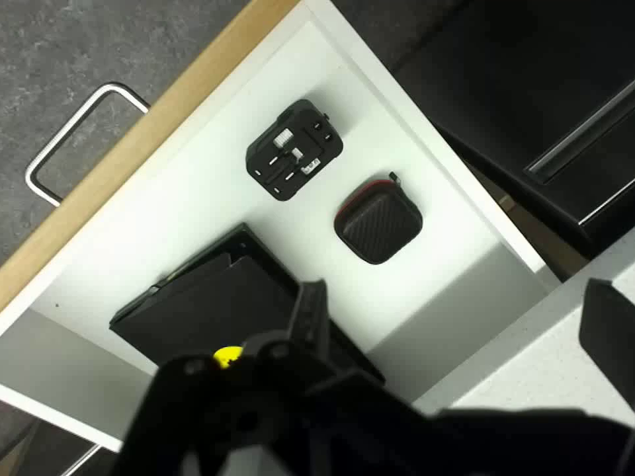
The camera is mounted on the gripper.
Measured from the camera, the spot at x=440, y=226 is 19.1 inches away.
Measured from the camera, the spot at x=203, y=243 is 18.0 inches away.
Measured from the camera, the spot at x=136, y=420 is 3.8 inches away.
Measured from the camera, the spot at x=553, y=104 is 24.0 inches away.
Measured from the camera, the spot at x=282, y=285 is 17.3 inches away.
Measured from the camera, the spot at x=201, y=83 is 11.6 inches away.
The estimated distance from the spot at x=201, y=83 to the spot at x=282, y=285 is 7.9 inches.
